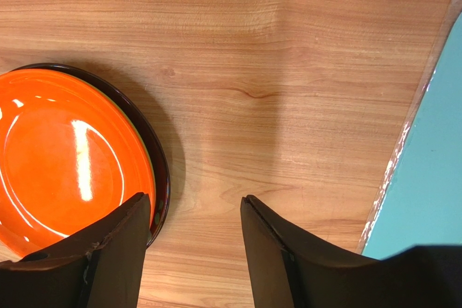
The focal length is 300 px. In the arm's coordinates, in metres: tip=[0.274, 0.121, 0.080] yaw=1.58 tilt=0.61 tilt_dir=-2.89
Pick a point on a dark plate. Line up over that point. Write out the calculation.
Dark plate: at (160, 177)
Going straight down, the gripper lands at: (209, 163)
Offset right in the image ≈ -0.030 m
Offset up in the image ≈ -0.005 m
Image right, in the arm's axes = (cos(yaw), sin(yaw)) = (cos(1.58), sin(1.58)) = (-0.009, 1.000)
Image up, in the arm's axes = (-sin(yaw), cos(yaw)) = (-1.000, -0.009)
Move = offset right * image right + offset up * image up = -0.030 * (-0.009, 1.000) + (-0.005) * (-1.000, -0.009) = (0.005, -0.030) m
Goal = tip + move = (0.274, 0.121) + (0.005, -0.030) = (0.279, 0.091) m
Distance to move = sqrt(0.005^2 + (-0.030)^2) = 0.030 m
Already lined up (within 0.02 m)? 0.030 >= 0.02, so no
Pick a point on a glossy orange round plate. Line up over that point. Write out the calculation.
Glossy orange round plate: at (47, 156)
Going straight down, the gripper lands at: (209, 163)
Offset right in the image ≈ -0.120 m
Offset up in the image ≈ 0.004 m
Image right, in the arm's axes = (cos(yaw), sin(yaw)) = (cos(1.58), sin(1.58)) = (-0.009, 1.000)
Image up, in the arm's axes = (-sin(yaw), cos(yaw)) = (-1.000, -0.009)
Move = offset right * image right + offset up * image up = -0.120 * (-0.009, 1.000) + 0.004 * (-1.000, -0.009) = (-0.003, -0.120) m
Goal = tip + move = (0.274, 0.121) + (-0.003, -0.120) = (0.271, 0.001) m
Distance to move = sqrt((-0.003)^2 + (-0.120)^2) = 0.120 m
Already lined up (within 0.02 m)? 0.120 >= 0.02, so no
